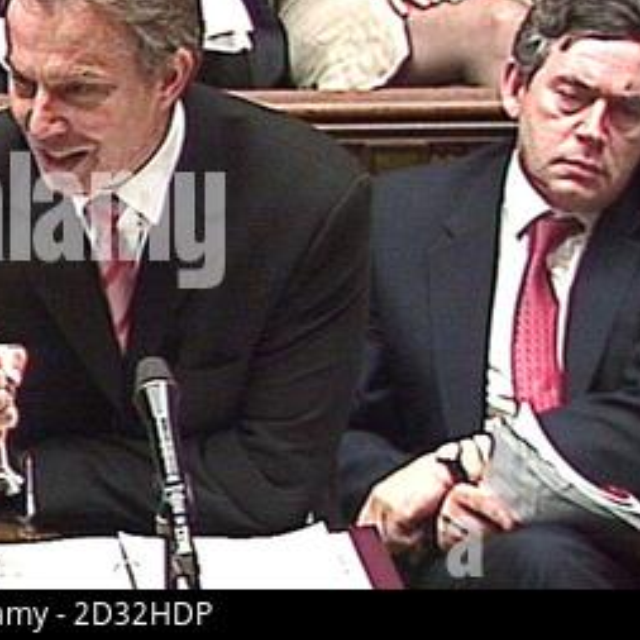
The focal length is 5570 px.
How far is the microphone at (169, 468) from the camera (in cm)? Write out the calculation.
Edges: (150, 357), (185, 590)
Physical size across the line of sight: about 16.4 cm
Size in pixels = sqrt((185 - 150)^2 + (590 - 357)^2) = 236 px
Depth = focal length * physical size / size in pixels = 5570 * 16.4 / 236 = 387.1 cm
